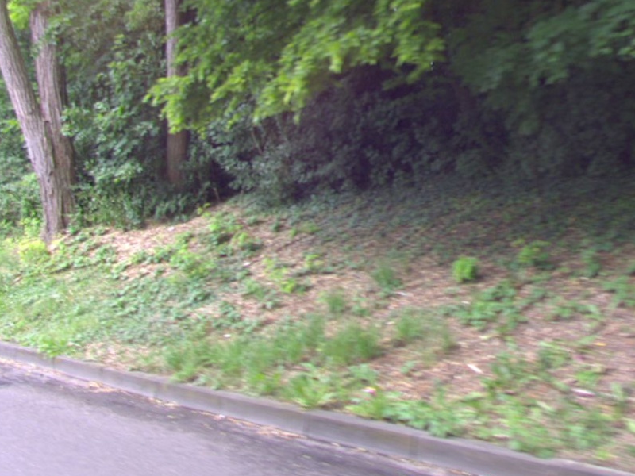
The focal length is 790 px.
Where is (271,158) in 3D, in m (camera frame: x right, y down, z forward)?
(-0.70, -1.21, 12.34)

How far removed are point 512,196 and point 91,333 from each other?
5.08 m

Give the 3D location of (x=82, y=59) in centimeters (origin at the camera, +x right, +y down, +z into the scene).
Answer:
(-460, -343, 1591)

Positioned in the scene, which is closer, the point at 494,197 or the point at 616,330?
the point at 616,330

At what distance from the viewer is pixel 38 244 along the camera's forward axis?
536 inches

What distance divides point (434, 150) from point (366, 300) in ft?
15.0

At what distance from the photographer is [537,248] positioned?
7.22m

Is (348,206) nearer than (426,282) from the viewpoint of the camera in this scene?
No

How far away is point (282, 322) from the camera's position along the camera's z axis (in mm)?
7838

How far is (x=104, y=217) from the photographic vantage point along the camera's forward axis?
1365cm

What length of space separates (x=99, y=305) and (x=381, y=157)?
4372 mm

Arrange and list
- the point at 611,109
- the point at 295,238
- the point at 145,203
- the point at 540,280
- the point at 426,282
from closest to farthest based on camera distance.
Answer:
the point at 540,280, the point at 426,282, the point at 611,109, the point at 295,238, the point at 145,203

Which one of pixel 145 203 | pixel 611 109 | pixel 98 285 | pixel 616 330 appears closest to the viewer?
pixel 616 330

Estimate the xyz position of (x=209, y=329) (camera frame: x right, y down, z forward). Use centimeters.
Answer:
(-109, 92, 831)

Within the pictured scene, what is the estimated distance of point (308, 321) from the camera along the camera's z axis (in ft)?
23.8

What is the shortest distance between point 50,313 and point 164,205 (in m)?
3.26

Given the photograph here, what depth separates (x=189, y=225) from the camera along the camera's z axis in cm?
1257

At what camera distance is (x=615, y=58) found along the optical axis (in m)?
6.38

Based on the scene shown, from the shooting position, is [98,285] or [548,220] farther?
[98,285]

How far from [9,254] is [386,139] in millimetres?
7013

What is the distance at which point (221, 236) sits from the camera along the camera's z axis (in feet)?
36.8

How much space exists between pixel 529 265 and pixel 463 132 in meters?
4.19

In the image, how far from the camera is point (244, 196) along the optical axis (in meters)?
13.3
